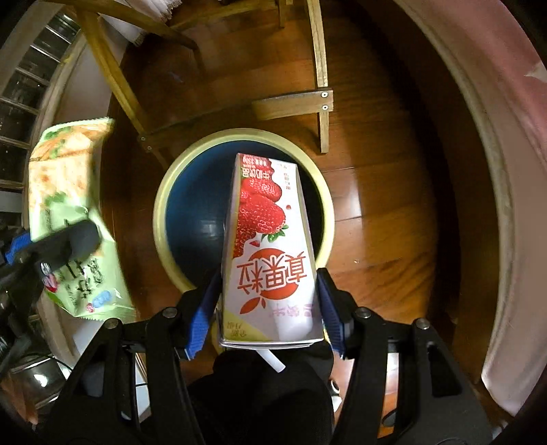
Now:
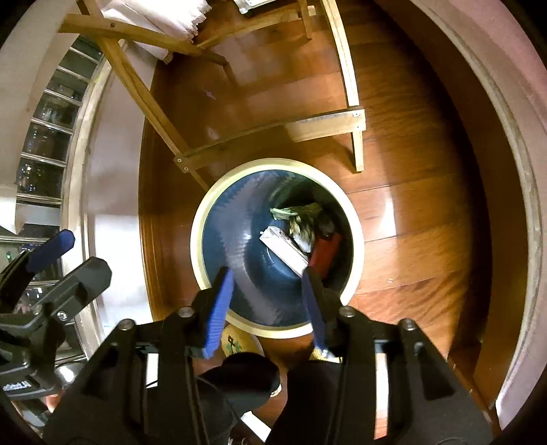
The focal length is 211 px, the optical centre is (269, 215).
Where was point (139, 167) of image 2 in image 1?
[102, 151]
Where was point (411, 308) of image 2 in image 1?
[380, 288]
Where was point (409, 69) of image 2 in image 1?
[378, 61]
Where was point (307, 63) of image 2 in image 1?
[277, 50]
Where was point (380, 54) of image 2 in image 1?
[350, 46]
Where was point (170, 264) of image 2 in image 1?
[131, 252]
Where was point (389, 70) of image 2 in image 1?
[358, 60]
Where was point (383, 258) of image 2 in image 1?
[348, 238]
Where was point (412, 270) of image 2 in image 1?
[378, 251]
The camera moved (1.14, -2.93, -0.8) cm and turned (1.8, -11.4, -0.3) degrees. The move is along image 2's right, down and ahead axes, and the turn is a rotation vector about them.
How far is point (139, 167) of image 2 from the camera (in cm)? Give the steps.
Match in image 1: (102, 151)
Lens distortion: too large to triangulate
Depth by eye: about 61.2 cm
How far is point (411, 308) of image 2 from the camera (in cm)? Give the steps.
Match in image 1: (380, 288)
Lens distortion: too large to triangulate
Depth by eye: about 38.9 cm
